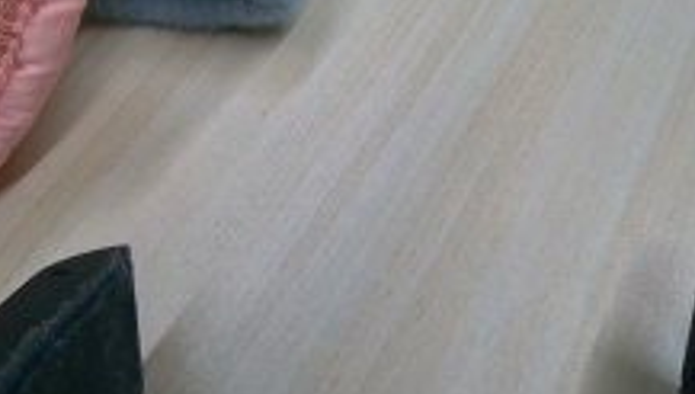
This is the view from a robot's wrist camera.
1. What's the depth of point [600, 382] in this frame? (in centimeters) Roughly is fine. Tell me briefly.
The range from the camera to point [600, 382] is 10 centimeters.
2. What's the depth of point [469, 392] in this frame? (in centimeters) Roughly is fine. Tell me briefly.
The range from the camera to point [469, 392] is 10 centimeters.
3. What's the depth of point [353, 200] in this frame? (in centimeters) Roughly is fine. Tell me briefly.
The range from the camera to point [353, 200] is 12 centimeters.
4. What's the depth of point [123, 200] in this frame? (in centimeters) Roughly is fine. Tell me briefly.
The range from the camera to point [123, 200] is 12 centimeters.
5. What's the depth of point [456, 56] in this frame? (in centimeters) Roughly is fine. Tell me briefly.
The range from the camera to point [456, 56] is 14 centimeters.
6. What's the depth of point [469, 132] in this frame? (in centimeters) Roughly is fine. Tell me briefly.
The range from the camera to point [469, 132] is 13 centimeters.
